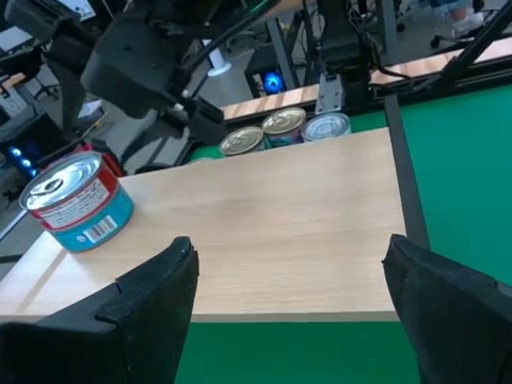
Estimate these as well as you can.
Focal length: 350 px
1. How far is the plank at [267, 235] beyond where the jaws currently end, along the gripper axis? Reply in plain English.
The forward distance from the fingertips along the tool axis to the plank at [267, 235] is 15.2 cm.
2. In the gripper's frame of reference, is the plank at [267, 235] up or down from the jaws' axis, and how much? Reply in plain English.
The up/down move of the end effector in its own frame that lines it up with the plank at [267, 235] is 6.9 cm down.
